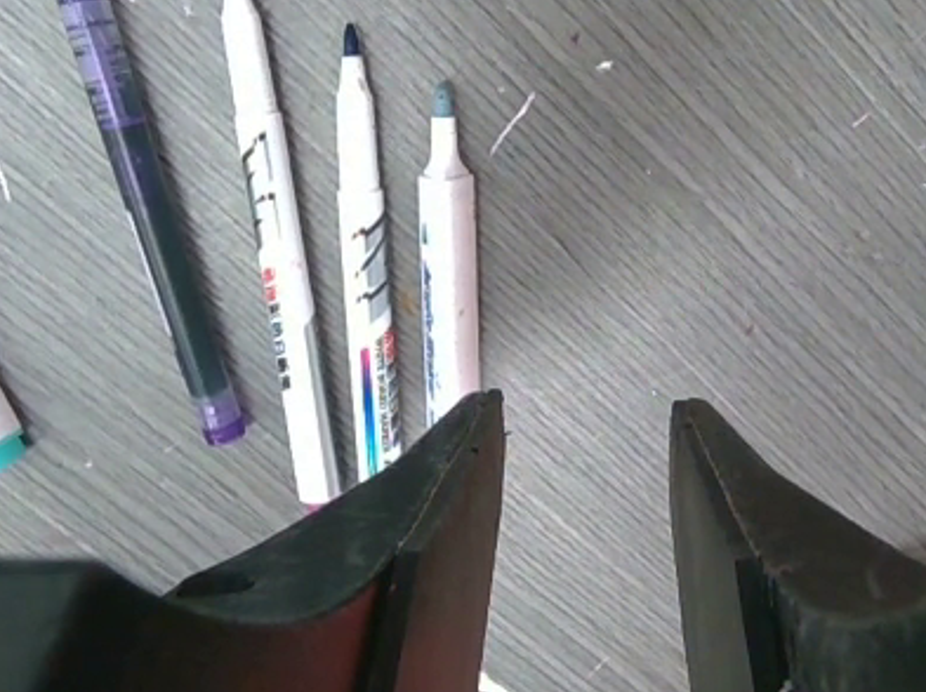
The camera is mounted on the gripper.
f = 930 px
[request] How far should the end effector advance along its axis to be level with the whole white-barrelled marker pen at (258,116)?
a) 11.3 cm
b) 7.7 cm
[reply] b) 7.7 cm
[request] Say whether the arm needs to shift left or right to align with the teal cap.
a) right
b) left
[reply] b) left
[request] need to line the fingers up with the whole white-barrelled marker pen at (258,116), which way, left or right?
a) left
b) right
[reply] a) left
[request] how far ahead of the gripper tips is the teal cap along its axis
a) 1.5 cm
b) 5.2 cm
c) 2.8 cm
d) 9.6 cm
[reply] c) 2.8 cm
